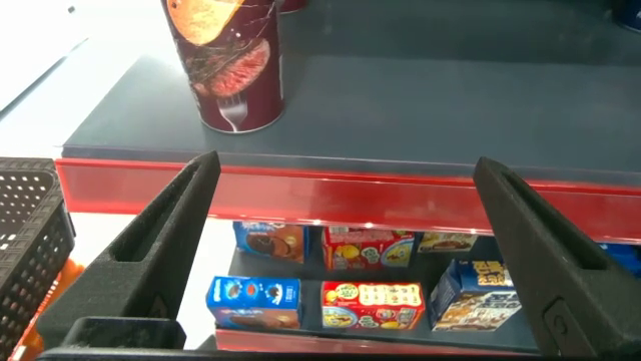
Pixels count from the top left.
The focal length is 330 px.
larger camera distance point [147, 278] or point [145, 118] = point [145, 118]
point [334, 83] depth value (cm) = 26.1
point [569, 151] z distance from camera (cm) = 21.4
